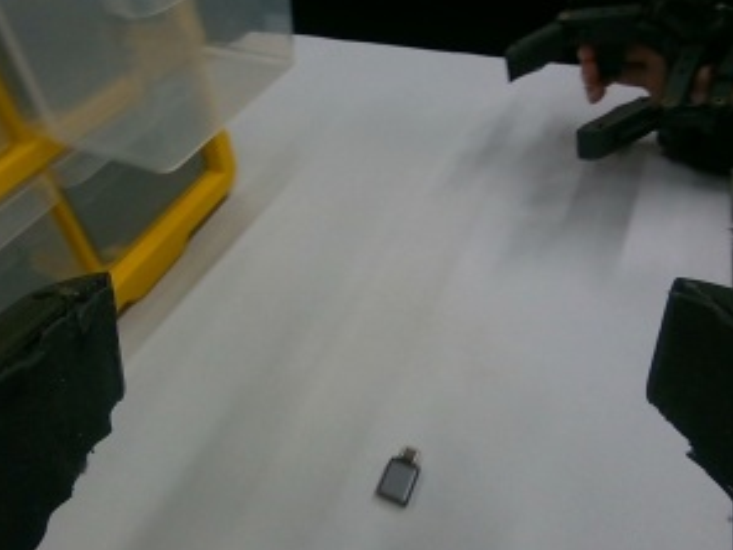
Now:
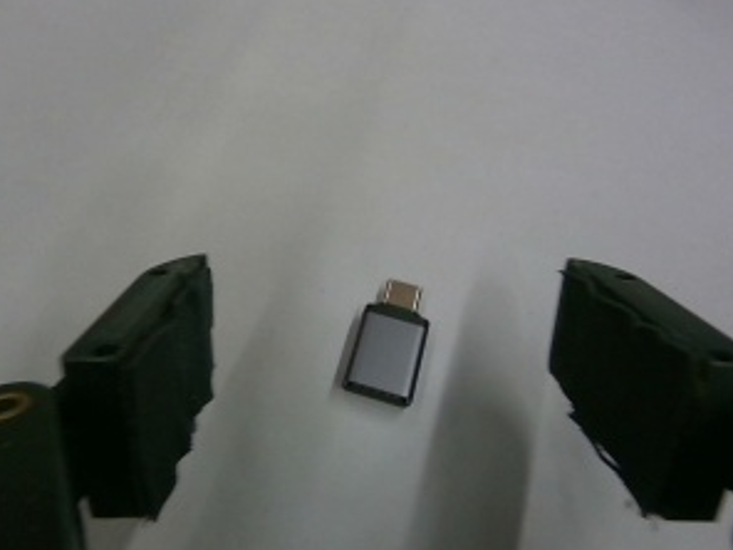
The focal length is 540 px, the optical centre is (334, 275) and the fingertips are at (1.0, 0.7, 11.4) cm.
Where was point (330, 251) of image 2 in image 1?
[378, 429]
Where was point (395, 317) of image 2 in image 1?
[403, 464]
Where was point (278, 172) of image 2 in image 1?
[357, 386]
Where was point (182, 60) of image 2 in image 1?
[315, 324]
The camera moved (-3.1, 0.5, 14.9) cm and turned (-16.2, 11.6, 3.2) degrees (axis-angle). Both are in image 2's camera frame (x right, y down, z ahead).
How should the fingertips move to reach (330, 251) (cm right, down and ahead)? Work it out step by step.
Match in image 1: (378, 429)
Lens distortion: small
Corrected for the turn = (378, 429) rotated by (16.2, -11.6, -3.2) degrees = (272, 273)
Disparity in x = 272 - 330 = -58 px
Pixels from centre = 272 - 334 = -62 px
Depth = (focal length * move right - pixels from centre * move ahead) / disparity = (540 * (-3.1) - (-62) * 14.9) / (-58) = (-1674 - (-923.8)) / (-58) = -750.2 / (-58) = 12.9 cm
Right of the camera = (x - centre x) * depth / focal length = (330 - 334) * 12.9 / 540 = -0.1 cm
Down from the camera = (y - centre y) * depth / focal length = (251 - 275) * 12.9 / 540 = -0.6 cm
From the fingertips = (right, down, depth) - fingertips = (-0.1, -0.6, 12.9) - (1.0, 0.7, 11.4) = (-1.1, -1.3, 1.5) cm
If I closed now, would that point be between the fingertips? no
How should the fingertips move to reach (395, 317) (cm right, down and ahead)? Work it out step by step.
Match in image 1: (403, 464)
Lens distortion: small
Corrected for the turn = (403, 464) rotated by (16.2, -11.6, -3.2) degrees = (297, 302)
Disparity in x = 297 - 395 = -98 px
Pixels from centre = 297 - 334 = -37 px
Depth = (focal length * move right - pixels from centre * move ahead) / disparity = (540 * (-3.1) - (-37) * 14.9) / (-98) = (-1674 - (-551.3)) / (-98) = -1122.7 / (-98) = 11.5 cm
Right of the camera = (x - centre x) * depth / focal length = (395 - 334) * 11.5 / 540 = 1.3 cm
Down from the camera = (y - centre y) * depth / focal length = (317 - 275) * 11.5 / 540 = 0.9 cm
From the fingertips = (right, down, depth) - fingertips = (1.3, 0.9, 11.5) - (1.0, 0.7, 11.4) = (0.3, 0.2, 0.1) cm
If I closed now, would that point be between the fingertips? yes
